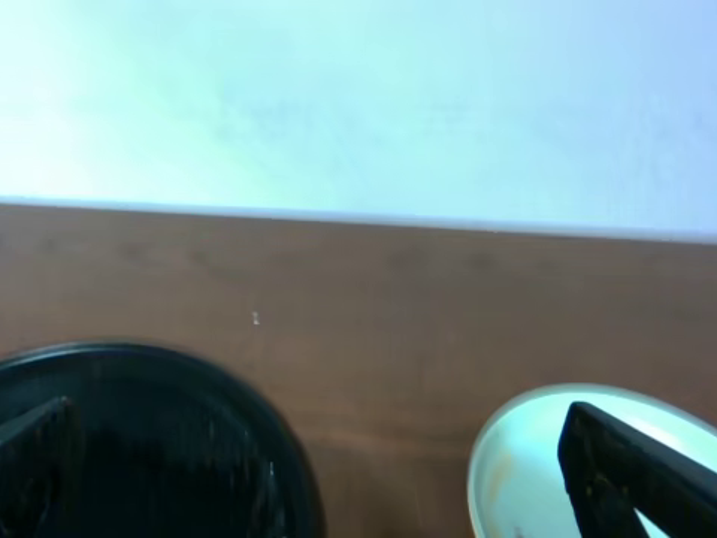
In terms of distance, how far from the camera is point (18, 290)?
19.57 inches

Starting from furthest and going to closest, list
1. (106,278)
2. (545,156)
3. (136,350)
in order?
(545,156), (106,278), (136,350)

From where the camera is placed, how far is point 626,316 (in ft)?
1.658

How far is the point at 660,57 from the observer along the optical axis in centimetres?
53.1

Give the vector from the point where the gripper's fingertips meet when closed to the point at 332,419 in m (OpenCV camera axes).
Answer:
(-0.012, 0.083, 0.285)

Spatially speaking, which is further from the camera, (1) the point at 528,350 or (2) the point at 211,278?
(2) the point at 211,278

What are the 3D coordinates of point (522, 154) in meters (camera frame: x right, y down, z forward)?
(0.194, -0.137, 0.597)

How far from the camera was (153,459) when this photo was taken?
1.104 feet

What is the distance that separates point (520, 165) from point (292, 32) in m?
0.309

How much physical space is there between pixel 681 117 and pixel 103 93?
66.5 cm

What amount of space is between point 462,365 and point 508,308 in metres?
0.103

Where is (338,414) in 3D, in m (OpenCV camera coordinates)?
(-0.017, 0.115, 0.383)

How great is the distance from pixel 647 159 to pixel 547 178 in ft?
0.358

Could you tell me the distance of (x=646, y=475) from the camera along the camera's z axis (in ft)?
0.246

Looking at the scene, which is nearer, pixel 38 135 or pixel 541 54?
pixel 541 54

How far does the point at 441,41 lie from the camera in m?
0.531

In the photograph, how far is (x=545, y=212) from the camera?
0.636 m

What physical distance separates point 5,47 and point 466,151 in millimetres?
567

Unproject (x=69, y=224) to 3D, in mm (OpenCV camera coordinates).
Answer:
(-390, -59, 619)

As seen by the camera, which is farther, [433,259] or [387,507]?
[433,259]

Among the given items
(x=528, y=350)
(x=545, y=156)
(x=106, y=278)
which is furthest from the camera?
(x=545, y=156)

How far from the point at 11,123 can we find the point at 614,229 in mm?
791

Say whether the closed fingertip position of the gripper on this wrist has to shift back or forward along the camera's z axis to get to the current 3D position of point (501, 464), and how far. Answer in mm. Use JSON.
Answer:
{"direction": "forward", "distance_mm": 243}

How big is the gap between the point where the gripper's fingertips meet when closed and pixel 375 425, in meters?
0.296

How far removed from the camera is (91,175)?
0.625 m

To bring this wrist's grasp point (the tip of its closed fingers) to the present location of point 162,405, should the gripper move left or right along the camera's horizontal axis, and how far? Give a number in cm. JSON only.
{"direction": "left", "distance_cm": 14.9}

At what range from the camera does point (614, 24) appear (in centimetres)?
51.7
